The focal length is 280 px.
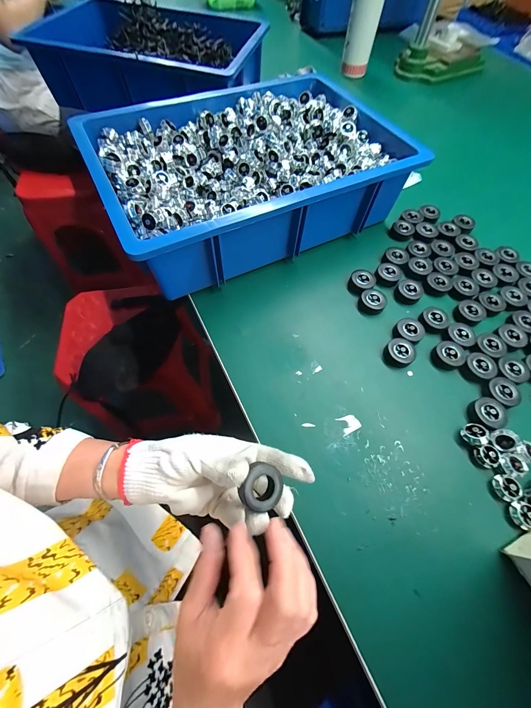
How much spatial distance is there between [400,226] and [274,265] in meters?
0.247

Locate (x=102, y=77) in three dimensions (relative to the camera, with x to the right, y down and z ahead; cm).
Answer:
(-35.9, -61.2, 61.1)

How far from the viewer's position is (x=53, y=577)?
216mm

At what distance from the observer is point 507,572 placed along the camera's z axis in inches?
10.68

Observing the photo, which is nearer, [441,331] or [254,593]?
[254,593]

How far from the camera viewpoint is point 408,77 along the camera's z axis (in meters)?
0.889

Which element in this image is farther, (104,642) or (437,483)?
(437,483)

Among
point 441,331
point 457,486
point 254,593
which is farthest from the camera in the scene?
point 441,331

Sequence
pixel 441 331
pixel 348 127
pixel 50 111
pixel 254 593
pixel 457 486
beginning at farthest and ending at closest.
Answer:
pixel 50 111 > pixel 348 127 > pixel 441 331 > pixel 457 486 > pixel 254 593

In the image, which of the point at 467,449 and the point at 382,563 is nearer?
the point at 382,563

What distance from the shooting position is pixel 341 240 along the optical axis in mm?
486

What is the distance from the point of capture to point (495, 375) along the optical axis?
0.358 metres

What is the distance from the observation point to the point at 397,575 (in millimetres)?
264

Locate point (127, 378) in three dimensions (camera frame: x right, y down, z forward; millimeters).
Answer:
(-299, 53, 600)

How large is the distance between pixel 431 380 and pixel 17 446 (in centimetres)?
48.6

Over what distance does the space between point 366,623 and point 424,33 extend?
145.8 centimetres

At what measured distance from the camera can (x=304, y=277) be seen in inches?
17.19

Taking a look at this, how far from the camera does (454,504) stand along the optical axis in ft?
0.972

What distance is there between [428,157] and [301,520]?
536mm

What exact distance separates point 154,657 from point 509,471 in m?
0.429

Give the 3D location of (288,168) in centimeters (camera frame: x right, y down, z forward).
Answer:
(3.8, -30.7, 45.8)

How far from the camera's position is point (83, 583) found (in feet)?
0.731

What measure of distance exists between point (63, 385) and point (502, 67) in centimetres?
171.5
